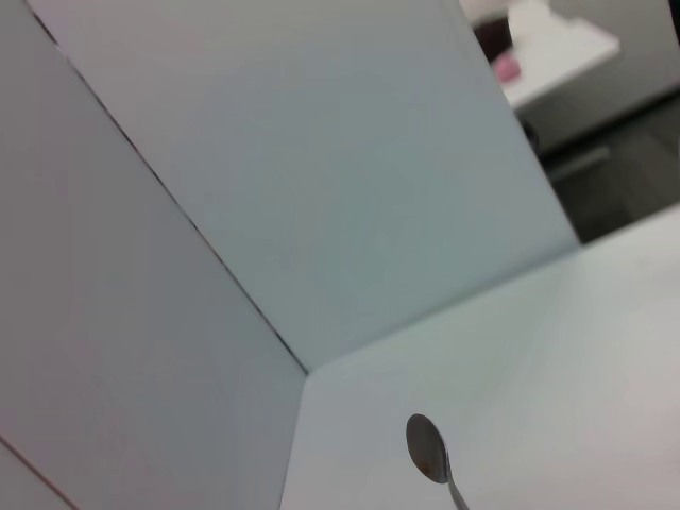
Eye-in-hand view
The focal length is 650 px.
Prompt: closer one? the surface at (x=398, y=417) / the surface at (x=355, y=321)
Reply in plain English.
Response: Going with the surface at (x=398, y=417).

Prompt: Looking at this photo, would you say the surface at (x=601, y=81) is nearer to the camera than the surface at (x=284, y=102)? Yes or no?
Response: no

Prompt: Which has more distance from the camera: the surface at (x=289, y=363) or the surface at (x=499, y=87)? Reply in plain English.
Response: The surface at (x=289, y=363) is the more distant one.

Prompt: The surface at (x=289, y=363) from the surface at (x=284, y=102), distance? Reply in plain English.
Response: 33.8 centimetres or so.

Prompt: Tell me the distance from the viewpoint to the surface at (x=635, y=27). Reply in plain English.
Response: 195.4 centimetres from the camera.

